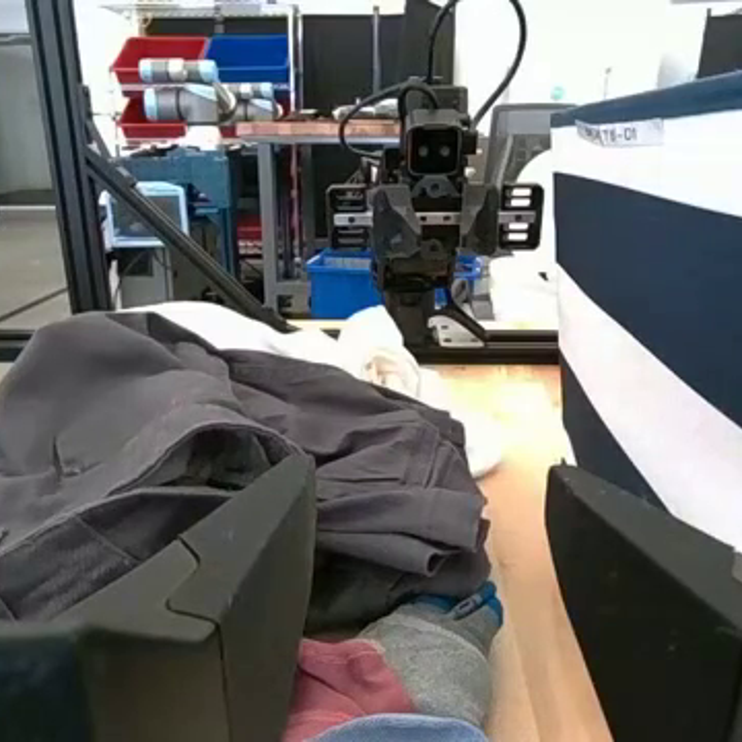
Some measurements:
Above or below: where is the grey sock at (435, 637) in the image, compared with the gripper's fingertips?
below
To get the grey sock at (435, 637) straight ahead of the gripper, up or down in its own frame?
down
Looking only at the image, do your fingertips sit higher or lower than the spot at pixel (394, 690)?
higher
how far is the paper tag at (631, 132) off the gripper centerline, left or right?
9.2 cm to the right
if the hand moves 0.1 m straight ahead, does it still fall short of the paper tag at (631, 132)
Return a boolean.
true
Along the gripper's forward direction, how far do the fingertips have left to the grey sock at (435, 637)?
13.2 cm
